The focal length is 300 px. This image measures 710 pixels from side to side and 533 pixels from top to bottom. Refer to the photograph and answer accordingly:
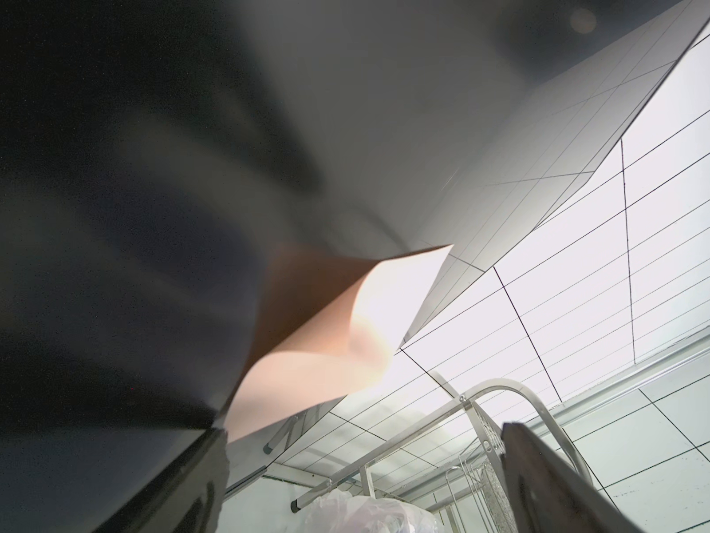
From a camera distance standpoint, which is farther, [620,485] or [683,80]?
[620,485]

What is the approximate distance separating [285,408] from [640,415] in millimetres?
795

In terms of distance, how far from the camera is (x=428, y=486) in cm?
72.1

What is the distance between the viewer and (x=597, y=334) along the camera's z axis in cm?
51.6

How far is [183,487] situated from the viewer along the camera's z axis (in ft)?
0.212

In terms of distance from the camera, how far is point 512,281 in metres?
0.388

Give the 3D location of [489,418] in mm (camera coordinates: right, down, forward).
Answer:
(210, 223, 473)

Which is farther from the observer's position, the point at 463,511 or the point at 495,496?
the point at 463,511

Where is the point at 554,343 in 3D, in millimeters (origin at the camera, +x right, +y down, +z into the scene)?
(330, 118, 501)

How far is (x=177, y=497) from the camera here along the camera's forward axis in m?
0.062

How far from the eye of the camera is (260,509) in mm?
428

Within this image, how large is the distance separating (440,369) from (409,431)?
0.098 metres

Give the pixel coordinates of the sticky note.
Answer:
(329, 351)

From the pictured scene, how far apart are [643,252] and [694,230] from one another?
72 mm

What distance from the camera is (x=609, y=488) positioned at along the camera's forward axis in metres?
0.568

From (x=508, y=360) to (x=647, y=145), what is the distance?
1.074 ft

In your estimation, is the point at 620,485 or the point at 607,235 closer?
the point at 607,235

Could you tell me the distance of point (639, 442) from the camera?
0.579m
